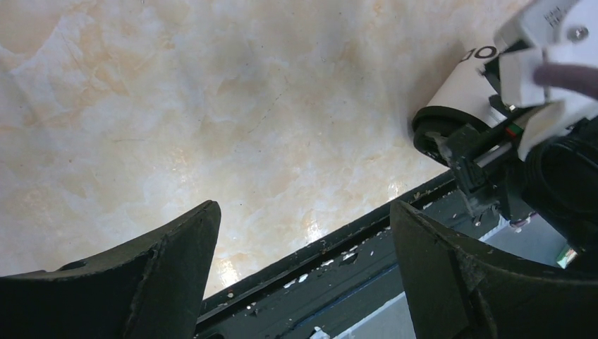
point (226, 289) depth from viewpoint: 12 in
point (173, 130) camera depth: 9 in
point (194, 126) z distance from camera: 9 in
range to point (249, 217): 11 in
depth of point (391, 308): 17 in
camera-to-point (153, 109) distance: 9 in
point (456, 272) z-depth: 3 in
